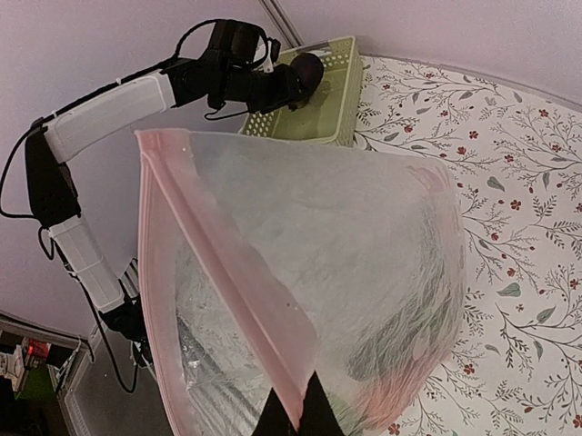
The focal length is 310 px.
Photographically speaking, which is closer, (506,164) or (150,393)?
(506,164)

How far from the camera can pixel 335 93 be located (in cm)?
62.2

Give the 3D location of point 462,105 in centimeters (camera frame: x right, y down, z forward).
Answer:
(30.4, -19.8, 47.3)

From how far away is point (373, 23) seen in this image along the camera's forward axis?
0.565 meters

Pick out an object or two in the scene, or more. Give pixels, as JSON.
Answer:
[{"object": "pink zipper", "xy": [219, 273]}]

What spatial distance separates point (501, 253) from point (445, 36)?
0.415 m

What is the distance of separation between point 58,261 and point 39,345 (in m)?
0.416

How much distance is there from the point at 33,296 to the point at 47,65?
1.717ft

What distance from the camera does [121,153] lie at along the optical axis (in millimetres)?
602

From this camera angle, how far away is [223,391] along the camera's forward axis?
11.3 cm

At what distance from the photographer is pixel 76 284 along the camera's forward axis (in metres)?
0.631

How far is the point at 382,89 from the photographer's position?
0.576m

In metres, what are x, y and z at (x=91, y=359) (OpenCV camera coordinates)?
(-0.539, 0.383, 0.650)

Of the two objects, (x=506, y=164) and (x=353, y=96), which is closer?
(x=506, y=164)

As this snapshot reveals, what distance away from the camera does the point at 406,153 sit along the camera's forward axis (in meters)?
0.490

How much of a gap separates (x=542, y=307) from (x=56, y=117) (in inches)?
25.90

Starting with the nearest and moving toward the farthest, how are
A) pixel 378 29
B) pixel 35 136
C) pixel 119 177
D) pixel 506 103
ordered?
pixel 35 136 → pixel 506 103 → pixel 378 29 → pixel 119 177

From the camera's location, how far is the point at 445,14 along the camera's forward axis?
43.2 centimetres
